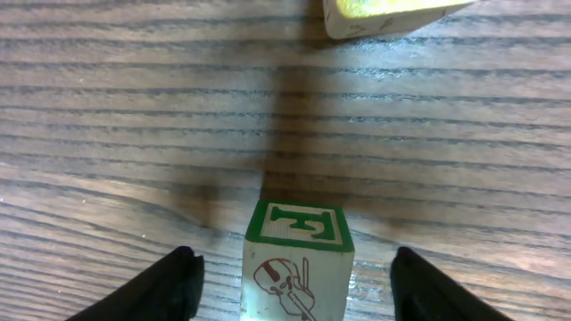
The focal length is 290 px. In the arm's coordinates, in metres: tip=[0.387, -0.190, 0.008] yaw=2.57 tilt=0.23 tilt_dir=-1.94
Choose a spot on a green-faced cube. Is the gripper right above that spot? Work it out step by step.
Green-faced cube: at (298, 243)
Going straight down, the gripper lands at: (283, 263)
Error right in the picture ≈ 0.005 m
Error up in the picture ≈ 0.015 m
Picture right, in the arm's axes = (cos(yaw), sin(yaw)) = (cos(2.57), sin(2.57)) = (-0.841, 0.541)
Picture up, in the arm's axes = (-sin(yaw), cos(yaw)) = (-0.541, -0.841)
Move = error right × picture right + error up × picture up = 0.005 × (-0.841, 0.541) + 0.015 × (-0.541, -0.841) = (-0.012, -0.010) m
Goal = tip + move = (0.387, -0.190) + (-0.012, -0.010) = (0.375, -0.200) m
Distance to move = √((-0.012)² + (-0.010)²) = 0.016 m
Lined up (within 0.02 m)? 0.016 < 0.02, so yes
